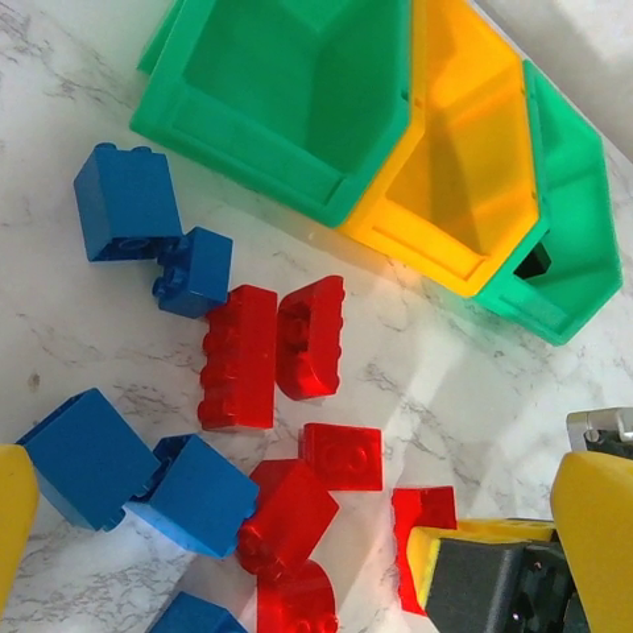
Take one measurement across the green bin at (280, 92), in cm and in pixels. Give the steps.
Real span ≈ 13.4 cm
Edges: (135, 113), (408, 113)
Span in pixels = 408 - 135 = 273 px
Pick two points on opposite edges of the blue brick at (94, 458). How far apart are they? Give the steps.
Real span ≈ 3.7 cm
Edges: (48, 499), (129, 428)
Span in pixels = sqrt((129 - 48)^2 + (499 - 428)^2) = 108 px
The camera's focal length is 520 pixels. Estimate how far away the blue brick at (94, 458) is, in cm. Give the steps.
Depth = focal length * real span / span in pixels = 520 * 3.7 / 108 = 17.8 cm
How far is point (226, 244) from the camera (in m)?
0.234
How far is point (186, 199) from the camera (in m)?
0.265
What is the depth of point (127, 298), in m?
0.233
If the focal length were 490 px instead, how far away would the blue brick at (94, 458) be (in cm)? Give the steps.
Depth = focal length * real span / span in pixels = 490 * 3.7 / 108 = 16.8 cm
